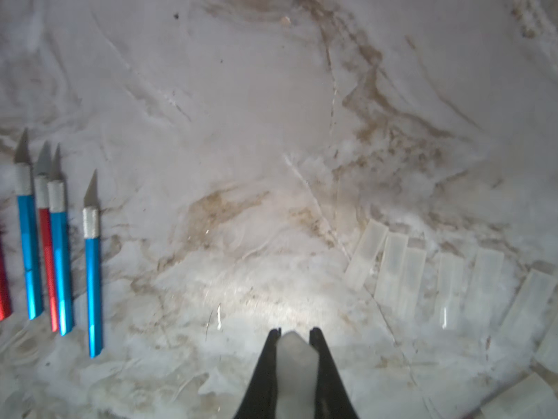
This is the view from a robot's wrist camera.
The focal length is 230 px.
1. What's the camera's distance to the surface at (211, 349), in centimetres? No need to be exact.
The depth is 18 centimetres.
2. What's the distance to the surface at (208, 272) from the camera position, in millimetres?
Maybe 169 millimetres.
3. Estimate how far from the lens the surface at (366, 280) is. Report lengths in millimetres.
That's 143 millimetres.
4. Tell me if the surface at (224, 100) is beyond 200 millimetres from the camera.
No
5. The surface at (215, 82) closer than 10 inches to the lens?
Yes
